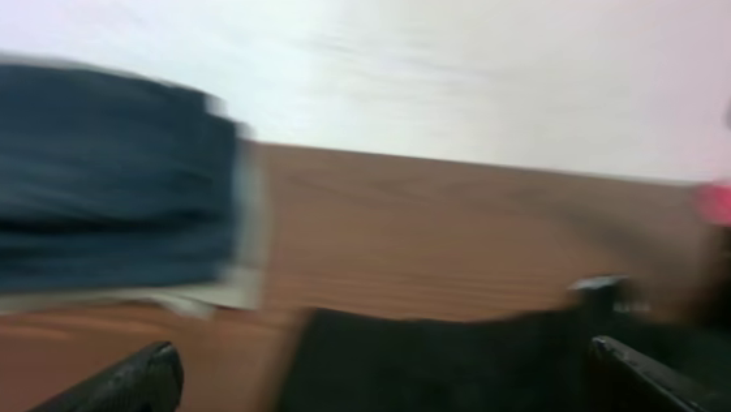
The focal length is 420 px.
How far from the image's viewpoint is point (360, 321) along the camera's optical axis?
0.338 metres

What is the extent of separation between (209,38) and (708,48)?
0.748 metres

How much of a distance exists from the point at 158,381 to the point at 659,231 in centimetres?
70.1

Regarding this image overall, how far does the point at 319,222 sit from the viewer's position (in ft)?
1.481

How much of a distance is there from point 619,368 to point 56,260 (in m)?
0.324

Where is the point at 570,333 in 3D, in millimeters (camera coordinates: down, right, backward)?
(109, 176, -353)

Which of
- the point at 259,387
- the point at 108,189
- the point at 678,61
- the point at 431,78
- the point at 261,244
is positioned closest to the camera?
the point at 259,387

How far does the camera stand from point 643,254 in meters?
0.532

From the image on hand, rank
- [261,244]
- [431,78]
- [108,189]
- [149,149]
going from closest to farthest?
[108,189], [149,149], [261,244], [431,78]

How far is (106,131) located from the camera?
1.226ft

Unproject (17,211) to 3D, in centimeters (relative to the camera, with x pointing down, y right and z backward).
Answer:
(0.4, -21.3, -26.6)

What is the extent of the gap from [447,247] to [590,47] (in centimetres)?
40.1

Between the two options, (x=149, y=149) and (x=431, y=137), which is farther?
(x=431, y=137)

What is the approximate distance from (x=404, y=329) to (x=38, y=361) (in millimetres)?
243

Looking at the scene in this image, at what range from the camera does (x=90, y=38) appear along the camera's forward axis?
1.641 ft

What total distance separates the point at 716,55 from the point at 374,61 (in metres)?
0.563

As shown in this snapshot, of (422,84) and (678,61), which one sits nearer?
(422,84)

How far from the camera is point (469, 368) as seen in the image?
1.034ft

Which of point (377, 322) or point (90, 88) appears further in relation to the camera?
point (90, 88)

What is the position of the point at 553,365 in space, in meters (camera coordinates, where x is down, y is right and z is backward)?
(0.126, 0.148, -0.326)

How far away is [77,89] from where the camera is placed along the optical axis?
0.400 m

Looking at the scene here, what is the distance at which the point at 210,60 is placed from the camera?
0.532 metres

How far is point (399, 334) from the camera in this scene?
0.330 m
